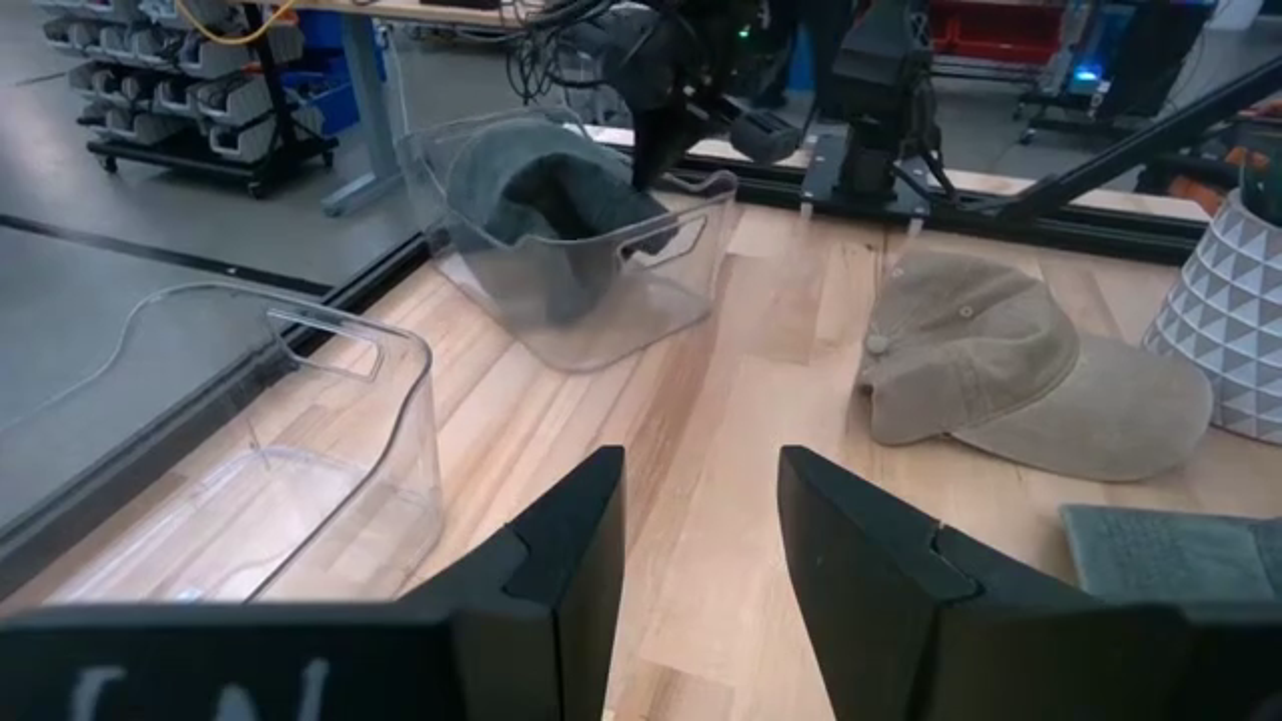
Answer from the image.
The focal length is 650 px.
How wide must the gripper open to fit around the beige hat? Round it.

11 centimetres

